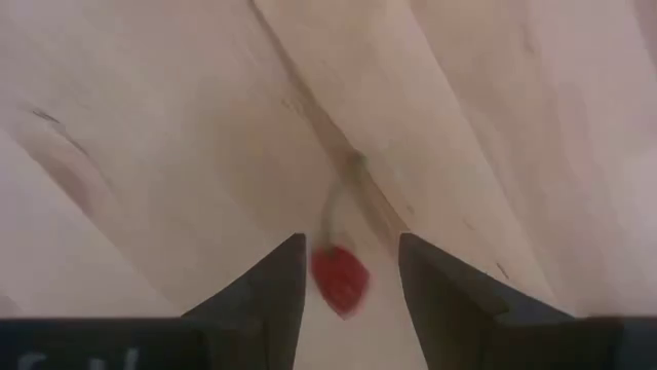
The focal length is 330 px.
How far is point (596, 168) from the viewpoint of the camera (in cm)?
14.8

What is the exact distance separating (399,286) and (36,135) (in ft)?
0.500

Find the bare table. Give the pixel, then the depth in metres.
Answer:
(155, 135), 0.120 metres

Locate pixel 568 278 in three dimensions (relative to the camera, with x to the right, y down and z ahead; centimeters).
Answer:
(11.9, 4.5, 16.0)

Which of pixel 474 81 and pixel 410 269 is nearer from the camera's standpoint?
pixel 410 269

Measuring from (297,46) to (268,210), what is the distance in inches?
2.47

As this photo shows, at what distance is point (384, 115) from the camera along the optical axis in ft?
0.425

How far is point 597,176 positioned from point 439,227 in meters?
0.078

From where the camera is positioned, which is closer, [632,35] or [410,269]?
[410,269]

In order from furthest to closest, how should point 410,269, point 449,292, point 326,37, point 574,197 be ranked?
point 574,197
point 326,37
point 410,269
point 449,292

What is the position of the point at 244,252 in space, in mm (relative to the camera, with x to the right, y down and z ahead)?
(-33, 27, 136)

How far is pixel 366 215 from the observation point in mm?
139

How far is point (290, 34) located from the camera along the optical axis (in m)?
0.118

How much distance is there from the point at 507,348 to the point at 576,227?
134 mm

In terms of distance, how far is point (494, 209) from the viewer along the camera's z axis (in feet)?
0.479

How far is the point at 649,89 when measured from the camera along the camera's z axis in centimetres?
14.2

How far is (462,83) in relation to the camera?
13.1 centimetres

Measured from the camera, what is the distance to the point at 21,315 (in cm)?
13.0
